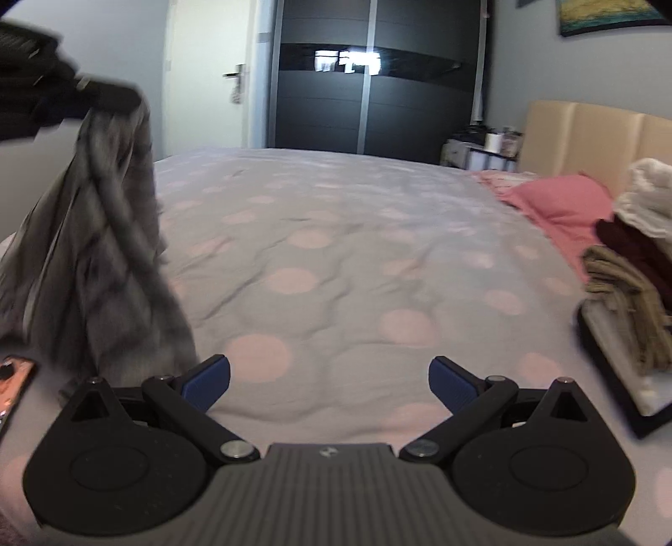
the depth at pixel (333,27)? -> 182.9 centimetres
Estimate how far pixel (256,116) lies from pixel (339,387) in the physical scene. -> 244.1 centimetres
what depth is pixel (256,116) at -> 219.5 centimetres
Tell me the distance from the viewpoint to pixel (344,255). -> 51.8 centimetres
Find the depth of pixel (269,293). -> 40.5 centimetres
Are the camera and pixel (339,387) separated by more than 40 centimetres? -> No
